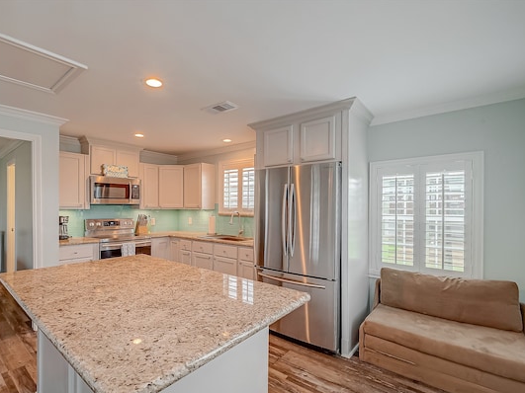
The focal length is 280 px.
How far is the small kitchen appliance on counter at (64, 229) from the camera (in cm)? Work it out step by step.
Edge pixels: (63, 215), (64, 239)
Real size ≈ 35.7 cm
Size in pixels = √((64 − 63)² + (239 − 215)²) = 24 px
Depth = focal length × real size ÷ size in pixels = 280 × 35.7 ÷ 24 = 416.5 cm
